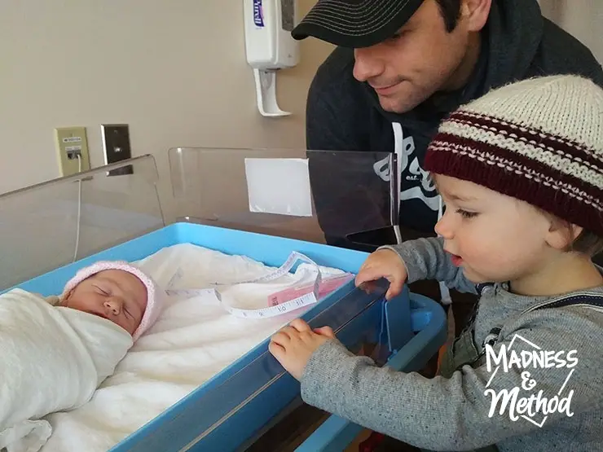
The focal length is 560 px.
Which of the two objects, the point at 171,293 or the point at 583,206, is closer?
the point at 583,206

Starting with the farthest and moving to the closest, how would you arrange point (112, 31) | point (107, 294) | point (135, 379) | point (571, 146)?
point (112, 31)
point (107, 294)
point (135, 379)
point (571, 146)

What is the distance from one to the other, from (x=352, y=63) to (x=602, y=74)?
0.49 m

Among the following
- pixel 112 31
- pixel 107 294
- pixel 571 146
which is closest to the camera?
pixel 571 146

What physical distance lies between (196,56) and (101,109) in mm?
330

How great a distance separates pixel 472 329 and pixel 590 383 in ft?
0.81

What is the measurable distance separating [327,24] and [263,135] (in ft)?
2.51

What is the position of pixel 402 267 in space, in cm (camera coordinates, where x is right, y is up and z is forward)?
(16, -7, 89)

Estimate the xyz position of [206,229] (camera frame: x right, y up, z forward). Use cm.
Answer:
(-21, -1, 121)

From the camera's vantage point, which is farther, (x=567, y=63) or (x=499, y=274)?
(x=567, y=63)

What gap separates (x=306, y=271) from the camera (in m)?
1.00

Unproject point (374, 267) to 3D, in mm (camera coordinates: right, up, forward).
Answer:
(115, -65, 874)

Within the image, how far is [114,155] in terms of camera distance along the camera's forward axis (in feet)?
3.99

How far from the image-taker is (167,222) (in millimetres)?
1364

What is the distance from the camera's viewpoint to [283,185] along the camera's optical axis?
1.22 meters

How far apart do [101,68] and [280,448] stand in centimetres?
87

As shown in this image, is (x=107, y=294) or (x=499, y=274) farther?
(x=107, y=294)

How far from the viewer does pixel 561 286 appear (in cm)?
74

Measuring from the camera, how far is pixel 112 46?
1.19 meters

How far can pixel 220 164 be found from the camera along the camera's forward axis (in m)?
1.32

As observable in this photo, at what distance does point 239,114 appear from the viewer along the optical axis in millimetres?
1557

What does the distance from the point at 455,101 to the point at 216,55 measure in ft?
2.23

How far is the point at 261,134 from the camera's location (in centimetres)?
165
